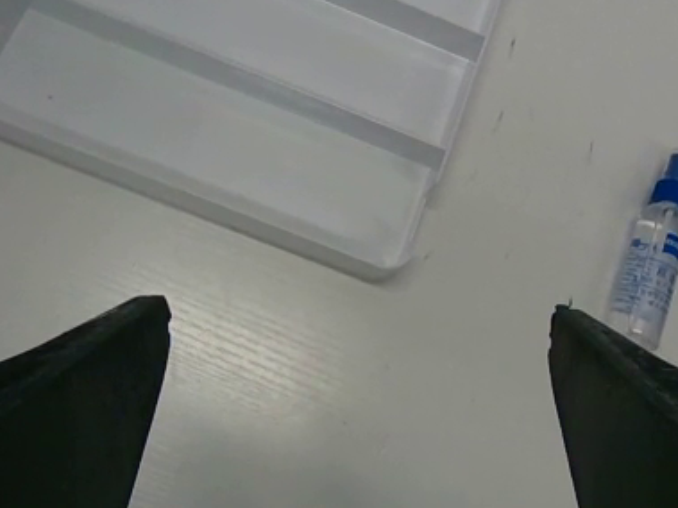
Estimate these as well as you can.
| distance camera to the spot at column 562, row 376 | 0.134 m |
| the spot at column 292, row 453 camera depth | 0.384 m |
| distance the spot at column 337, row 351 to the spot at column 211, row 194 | 0.115 m |
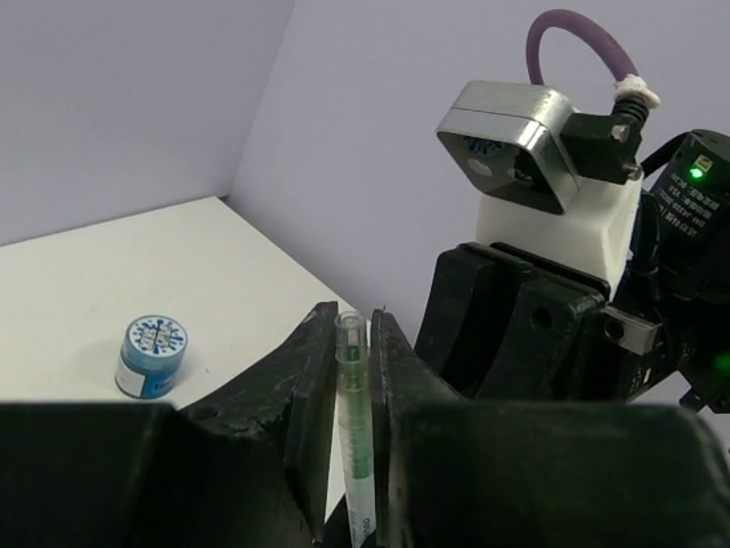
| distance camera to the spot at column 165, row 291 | 0.715 m |
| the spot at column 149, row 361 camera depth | 0.541 m |
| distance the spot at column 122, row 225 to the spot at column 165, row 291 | 0.149 m |
